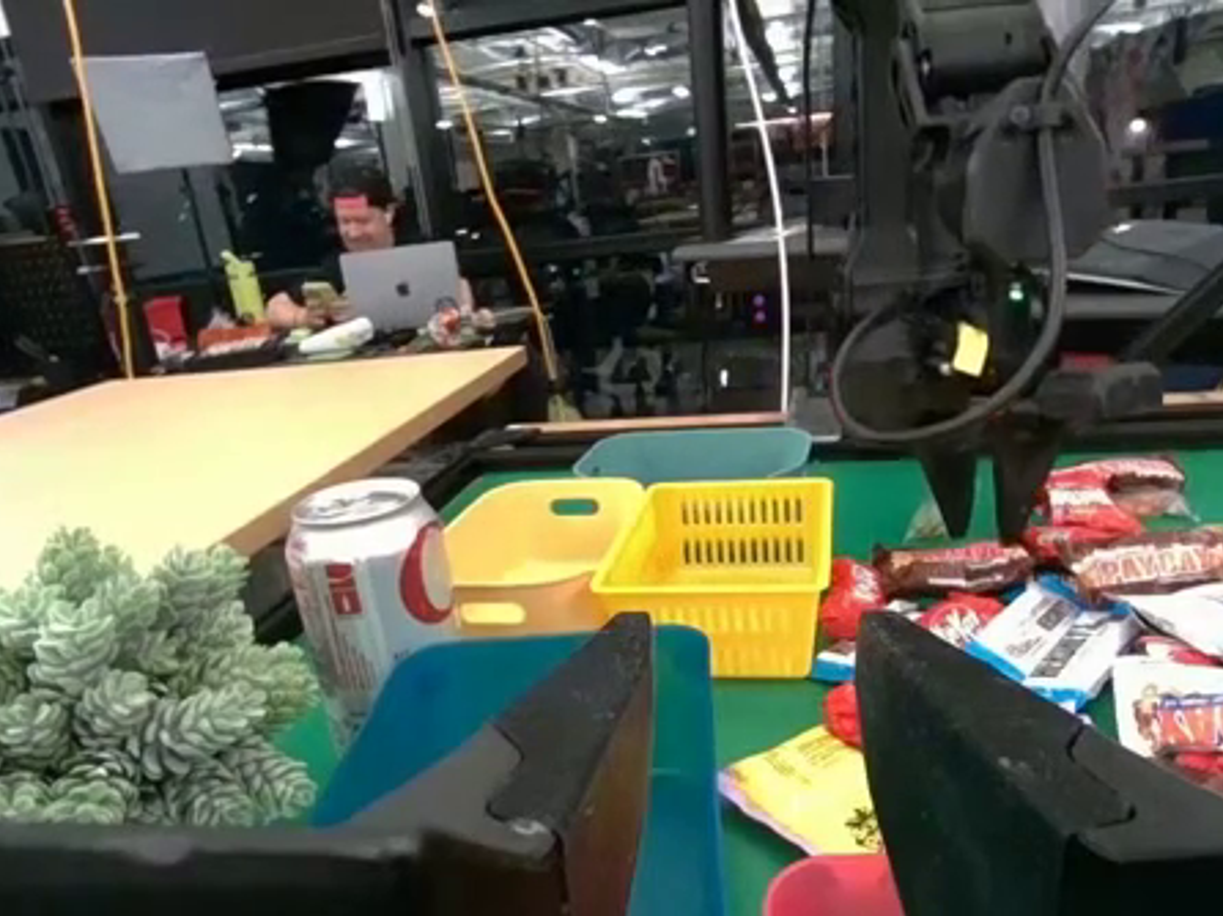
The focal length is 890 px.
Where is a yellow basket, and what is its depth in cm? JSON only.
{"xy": [719, 563], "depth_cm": 56.0}
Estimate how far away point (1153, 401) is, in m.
0.42
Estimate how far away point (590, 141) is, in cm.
334.2
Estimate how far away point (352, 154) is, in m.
3.45
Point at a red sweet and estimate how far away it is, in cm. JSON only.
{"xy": [859, 591], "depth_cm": 47.0}
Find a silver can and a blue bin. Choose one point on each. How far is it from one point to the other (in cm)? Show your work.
Silver can: pixel (371, 580), depth ≈ 35.9 cm
Blue bin: pixel (695, 453), depth ≈ 66.9 cm
Gap in the image plane ≈ 16.3 cm
Depth gap = 66.9 - 35.9 = 31.0 cm
Straight-line distance = √(gap in the image plane² + depth gap²) = √(16.3² + 31.0²) = 35.0 cm
